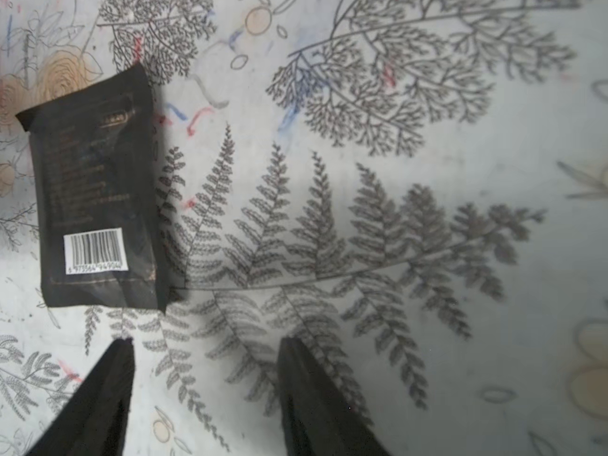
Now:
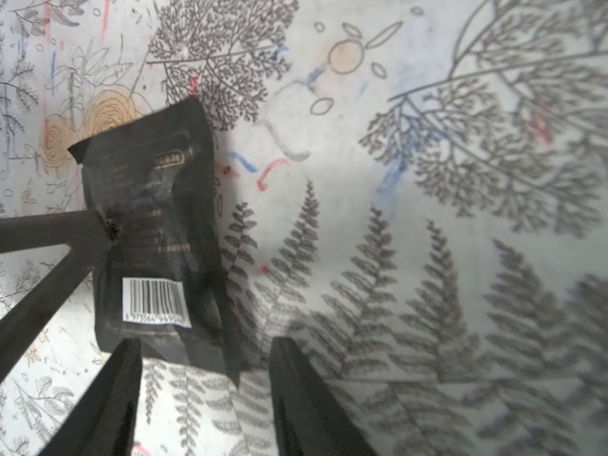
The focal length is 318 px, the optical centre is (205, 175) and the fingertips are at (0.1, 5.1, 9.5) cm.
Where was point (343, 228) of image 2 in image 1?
[252, 163]
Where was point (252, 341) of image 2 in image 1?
[178, 266]
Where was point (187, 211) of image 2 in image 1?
[127, 164]
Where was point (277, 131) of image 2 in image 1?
[204, 84]
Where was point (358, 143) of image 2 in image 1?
[265, 91]
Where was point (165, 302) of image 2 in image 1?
[105, 251]
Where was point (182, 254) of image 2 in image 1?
[122, 203]
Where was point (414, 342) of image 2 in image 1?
[300, 250]
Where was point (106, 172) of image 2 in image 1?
[53, 135]
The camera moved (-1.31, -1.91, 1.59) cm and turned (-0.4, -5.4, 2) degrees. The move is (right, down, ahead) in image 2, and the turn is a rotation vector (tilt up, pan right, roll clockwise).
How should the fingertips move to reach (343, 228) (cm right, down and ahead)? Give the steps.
Same point in image 1: (252, 163)
Lens distortion: small
Without the rotation = (252, 163) rotated by (0.4, 5.4, -2) degrees = (283, 158)
Shift in y = 158 - 228 = -70 px
Pixels from centre = 158 - 175 = -17 px
Depth = (focal length * move down - pixels from centre * move ahead) / shift = (318 * (-1.91) - (-17) * 1.59) / (-70) = (-607.38 - (-27.03)) / (-70) = -580.35 / (-70) = 8.3 cm
Right of the camera = (x - centre x) * depth / focal length = (343 - 205) * 8.3 / 318 = 3.6 cm
Down from the camera = (y - centre y) * depth / focal length = (228 - 175) * 8.3 / 318 = 1.4 cm
Offset = (right, down, depth) - fingertips = (3.6, 1.4, 8.3) - (0.1, 5.1, 9.5) = (3.5, -3.7, -1.2) cm
Between the fingers? no
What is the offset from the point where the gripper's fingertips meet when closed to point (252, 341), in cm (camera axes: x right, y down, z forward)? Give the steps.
Same point in image 1: (178, 266)
Lens distortion: small
Without the rotation = (178, 266) rotated by (0.4, 5.4, -2) degrees = (211, 264)
Shift in y = 264 - 341 = -77 px
Pixels from centre = 264 - 175 = 89 px
Depth = (focal length * move down - pixels from centre * move ahead) / shift = (318 * (-1.91) - 89 * 1.59) / (-77) = (-607.38 - 141.51) / (-77) = -748.89 / (-77) = 9.7 cm
Right of the camera ≈ 1.4 cm
Down from the camera ≈ 4.8 cm
Offset = (right, down, depth) - fingertips = (1.4, 4.8, 9.7) - (0.1, 5.1, 9.5) = (1.3, -0.3, 0.2) cm
Between the fingers? yes
